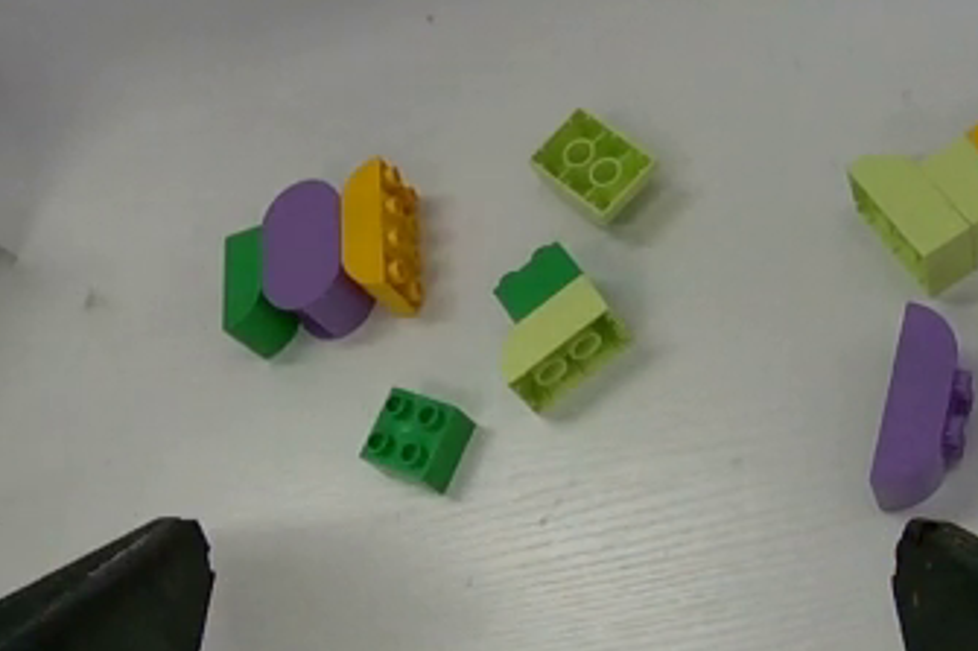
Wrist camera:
To tow the lime square brick at (900, 205) toward the nearer side edge of the picture, do you pull it right? Format: JSON
Answer:
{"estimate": "yes"}
Would telling the robot to swing its gripper leftward in the camera frame send it toward it or away from it, with respect to the purple lego at (926, 395)? Format: JSON
Answer:
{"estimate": "away from it"}
Trimming one side off the image so that the purple lego at (926, 395) stays in, which side goes, the left or right? Format: JSON
Answer:
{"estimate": "left"}
Reading the picture as a north-up map, is the lime square brick at (900, 205) further north than the purple lego at (926, 395)? Format: JSON
Answer:
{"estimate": "yes"}
